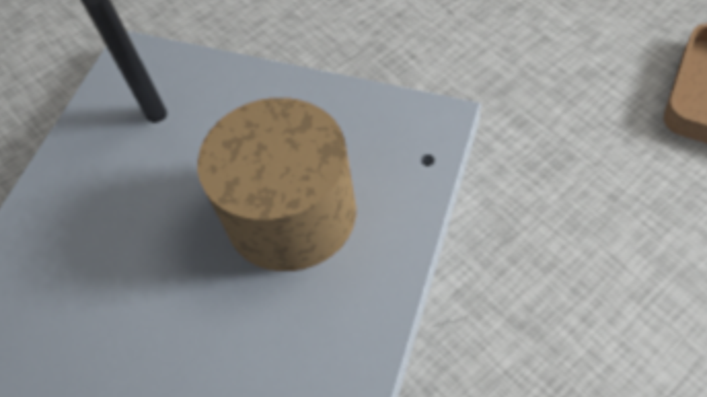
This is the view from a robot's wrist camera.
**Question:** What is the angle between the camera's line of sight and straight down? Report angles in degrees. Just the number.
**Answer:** 33

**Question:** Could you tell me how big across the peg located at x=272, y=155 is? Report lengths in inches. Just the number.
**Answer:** 1.8

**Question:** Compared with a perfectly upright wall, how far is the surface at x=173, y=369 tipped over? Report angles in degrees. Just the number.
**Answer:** 90

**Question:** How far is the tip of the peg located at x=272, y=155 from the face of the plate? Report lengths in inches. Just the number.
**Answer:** 1.3

